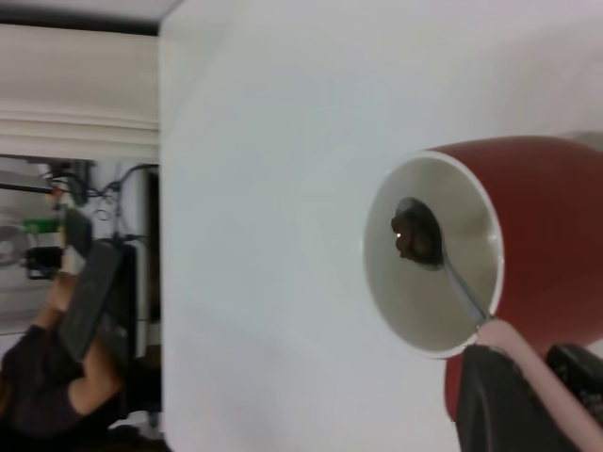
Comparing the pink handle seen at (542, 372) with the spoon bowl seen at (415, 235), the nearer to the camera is the pink handle.
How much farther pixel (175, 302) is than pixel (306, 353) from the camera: 0.299 metres.
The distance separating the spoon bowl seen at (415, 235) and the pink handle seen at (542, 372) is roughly 0.088 metres.
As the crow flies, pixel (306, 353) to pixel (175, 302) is 0.343 metres.
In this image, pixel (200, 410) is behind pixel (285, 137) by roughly 0.209 metres.
